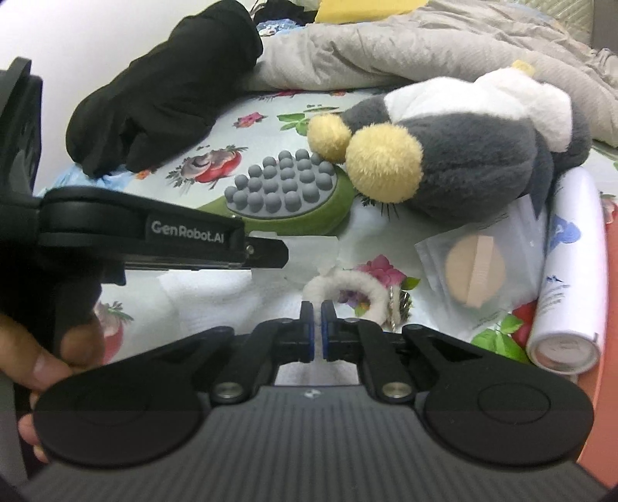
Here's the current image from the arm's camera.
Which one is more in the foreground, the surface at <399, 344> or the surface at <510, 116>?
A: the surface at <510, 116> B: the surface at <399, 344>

B

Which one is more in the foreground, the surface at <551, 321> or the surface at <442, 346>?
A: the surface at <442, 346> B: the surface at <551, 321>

A

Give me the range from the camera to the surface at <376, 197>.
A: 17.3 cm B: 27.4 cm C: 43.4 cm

A

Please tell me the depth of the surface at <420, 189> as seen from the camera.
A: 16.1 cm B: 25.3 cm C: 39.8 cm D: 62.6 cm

A

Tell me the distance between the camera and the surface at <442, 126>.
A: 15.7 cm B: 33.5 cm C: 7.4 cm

A

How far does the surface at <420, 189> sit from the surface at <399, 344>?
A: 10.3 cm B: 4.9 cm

A

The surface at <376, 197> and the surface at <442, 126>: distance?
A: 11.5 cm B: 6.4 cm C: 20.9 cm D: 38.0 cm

B

